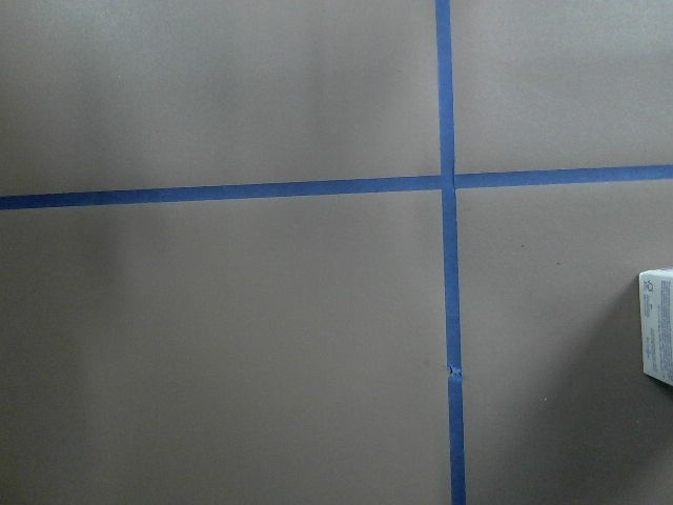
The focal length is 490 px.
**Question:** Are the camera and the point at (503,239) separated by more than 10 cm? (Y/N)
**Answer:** Y.

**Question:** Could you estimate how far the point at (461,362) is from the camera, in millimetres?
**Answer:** 342 mm.

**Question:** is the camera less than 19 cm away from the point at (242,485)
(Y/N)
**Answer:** N.

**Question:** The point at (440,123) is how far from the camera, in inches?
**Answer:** 13.3 in.

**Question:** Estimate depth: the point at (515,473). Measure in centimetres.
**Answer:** 34.2 cm.

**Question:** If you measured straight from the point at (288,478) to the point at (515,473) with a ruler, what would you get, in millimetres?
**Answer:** 160 mm.

